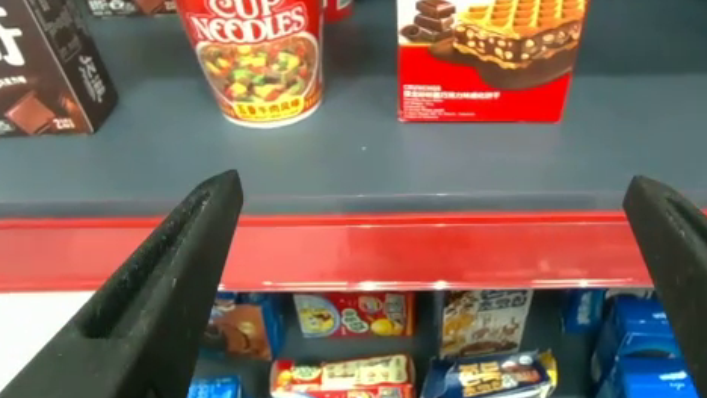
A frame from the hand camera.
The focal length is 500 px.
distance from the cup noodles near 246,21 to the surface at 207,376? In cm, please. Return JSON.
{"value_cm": 45.4}
